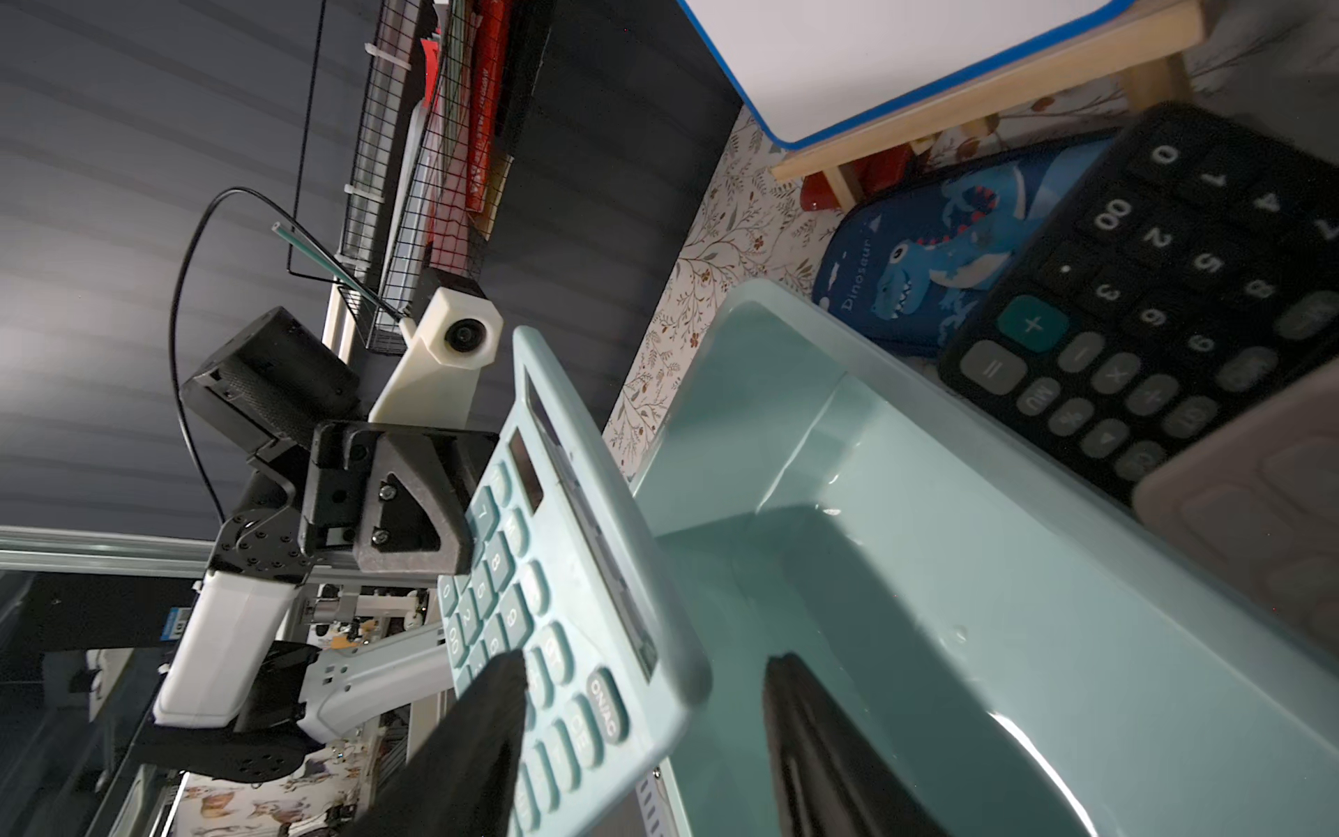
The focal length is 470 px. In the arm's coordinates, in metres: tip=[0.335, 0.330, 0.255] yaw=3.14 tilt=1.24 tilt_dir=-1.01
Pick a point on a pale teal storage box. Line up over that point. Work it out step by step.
Pale teal storage box: at (1071, 690)
Spot straight below the gripper: (705, 677)
Offset right in the image ~ -0.015 m, ignoring height (the point only appears right of the landing spot because of the viewpoint)
Offset up in the image ~ -0.006 m
Image right, in the arm's axes = (cos(yaw), sin(yaw)) = (cos(3.14), sin(3.14)) = (-1.000, 0.002)
Image up, in the arm's axes = (-sin(yaw), cos(yaw)) = (-0.002, -1.000)
Move = offset right * image right + offset up * image up = -0.015 * (-1.000, 0.002) + (-0.006) * (-0.002, -1.000) = (0.015, 0.006) m
Target = tip + move = (0.335, 0.330) + (0.015, 0.006) = (0.350, 0.336) m
Distance to move = sqrt(0.015**2 + 0.006**2) = 0.016 m
Already lined up (within 0.02 m)? 0.016 < 0.02, so yes
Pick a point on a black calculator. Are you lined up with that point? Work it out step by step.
Black calculator: at (1160, 309)
Spot straight below the gripper: (705, 677)
Offset right in the image ~ 0.073 m
Offset up in the image ~ 0.115 m
Image right, in the arm's axes = (cos(yaw), sin(yaw)) = (cos(3.14), sin(3.14)) = (-1.000, 0.002)
Image up, in the arm's axes = (-sin(yaw), cos(yaw)) = (-0.002, -1.000)
Move = offset right * image right + offset up * image up = 0.073 * (-1.000, 0.002) + 0.115 * (-0.002, -1.000) = (-0.073, -0.115) m
Target = tip + move = (0.335, 0.330) + (-0.073, -0.115) = (0.262, 0.215) m
Distance to move = sqrt((-0.073)**2 + (-0.115)**2) = 0.136 m
Lined up (within 0.02 m)? 0.136 >= 0.02, so no
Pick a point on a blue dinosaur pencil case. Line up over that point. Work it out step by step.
Blue dinosaur pencil case: at (923, 245)
Spot straight below the gripper: (705, 677)
Offset right in the image ~ -0.002 m
Offset up in the image ~ 0.218 m
Image right, in the arm's axes = (cos(yaw), sin(yaw)) = (cos(3.14), sin(3.14)) = (-1.000, 0.002)
Image up, in the arm's axes = (-sin(yaw), cos(yaw)) = (-0.002, -1.000)
Move = offset right * image right + offset up * image up = -0.002 * (-1.000, 0.002) + 0.218 * (-0.002, -1.000) = (0.002, -0.218) m
Target = tip + move = (0.335, 0.330) + (0.002, -0.218) = (0.337, 0.112) m
Distance to move = sqrt(0.002**2 + (-0.218)**2) = 0.218 m
Already lined up (within 0.02 m)? 0.218 >= 0.02, so no
